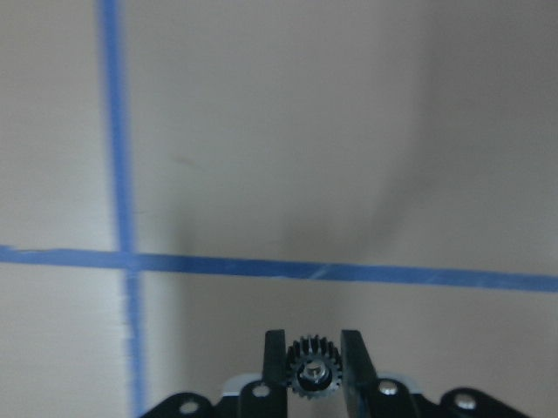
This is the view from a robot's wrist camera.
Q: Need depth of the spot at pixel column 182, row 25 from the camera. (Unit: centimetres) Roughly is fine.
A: Its depth is about 22cm.
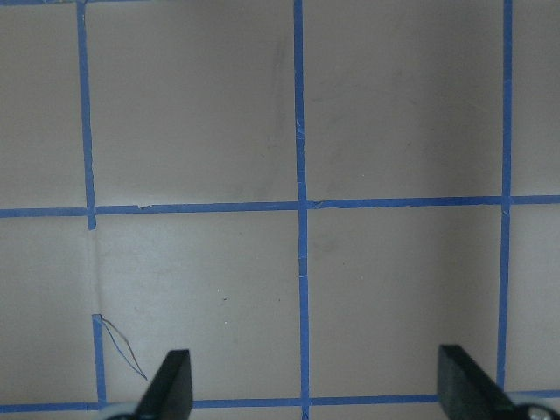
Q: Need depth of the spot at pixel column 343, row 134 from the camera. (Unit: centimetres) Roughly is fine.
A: Its depth is about 47cm.
